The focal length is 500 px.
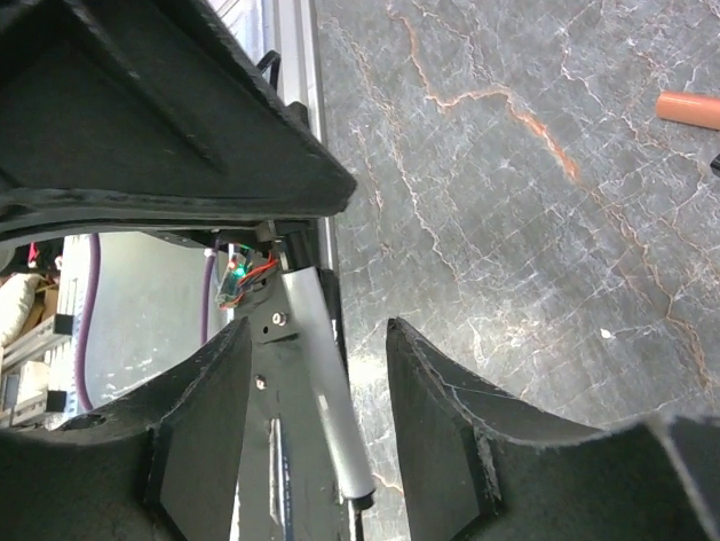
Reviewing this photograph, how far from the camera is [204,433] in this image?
0.086 meters

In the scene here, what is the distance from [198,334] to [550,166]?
337mm

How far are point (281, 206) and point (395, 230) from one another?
21.0 cm

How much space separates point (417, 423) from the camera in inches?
3.97

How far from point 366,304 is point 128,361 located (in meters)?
0.348

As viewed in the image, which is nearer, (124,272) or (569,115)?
(569,115)

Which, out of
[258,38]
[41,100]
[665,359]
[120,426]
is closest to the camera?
[120,426]

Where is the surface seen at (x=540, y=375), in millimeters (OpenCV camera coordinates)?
(89, 52, 252)

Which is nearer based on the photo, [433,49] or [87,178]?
[87,178]

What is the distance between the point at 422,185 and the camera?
325 mm

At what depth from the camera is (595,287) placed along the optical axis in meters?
0.244

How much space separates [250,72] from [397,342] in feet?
0.251

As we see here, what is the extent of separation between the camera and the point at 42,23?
92 millimetres

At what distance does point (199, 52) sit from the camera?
0.117 m

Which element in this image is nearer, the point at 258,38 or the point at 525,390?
the point at 525,390

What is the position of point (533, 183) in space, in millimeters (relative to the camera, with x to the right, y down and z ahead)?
(94, -47, 275)

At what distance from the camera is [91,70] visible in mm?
103

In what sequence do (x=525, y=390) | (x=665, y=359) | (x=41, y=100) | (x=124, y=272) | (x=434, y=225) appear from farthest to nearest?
1. (x=124, y=272)
2. (x=434, y=225)
3. (x=525, y=390)
4. (x=665, y=359)
5. (x=41, y=100)

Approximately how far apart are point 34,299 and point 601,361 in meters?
2.839

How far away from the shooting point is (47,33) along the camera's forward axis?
94mm

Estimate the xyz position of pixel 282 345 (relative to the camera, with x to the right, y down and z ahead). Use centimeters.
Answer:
(-6.0, 5.7, 37.5)

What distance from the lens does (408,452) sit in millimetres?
111

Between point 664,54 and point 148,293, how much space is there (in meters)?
0.507
